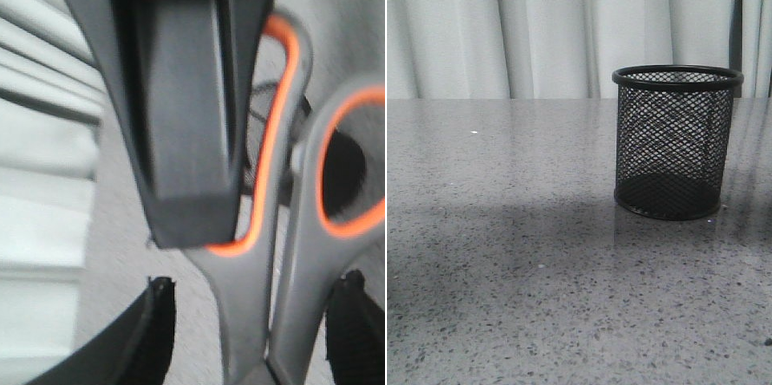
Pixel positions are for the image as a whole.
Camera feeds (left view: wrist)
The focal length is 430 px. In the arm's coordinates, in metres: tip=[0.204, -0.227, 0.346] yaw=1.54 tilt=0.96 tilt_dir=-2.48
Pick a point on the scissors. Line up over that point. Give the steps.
Scissors: pixel (322, 238)
Spot straight below the gripper: (251, 307)
Offset right in the image ~ 0.022 m
Offset up in the image ~ 0.017 m
Image right, in the arm's axes = (cos(yaw), sin(yaw)) = (cos(1.54), sin(1.54)) = (0.031, 1.000)
Image up, in the arm's axes = (-sin(yaw), cos(yaw)) = (-1.000, 0.031)
Move = offset right * image right + offset up * image up = 0.022 * (0.031, 1.000) + 0.017 * (-1.000, 0.031) = (-0.016, 0.023) m
New position = tip + move = (0.204, -0.227) + (-0.016, 0.023) = (0.188, -0.204) m
Length of the move = sqrt((-0.016)**2 + 0.023**2) = 0.028 m
Lined up before the move (within 0.02 m)? 0.028 >= 0.02, so no
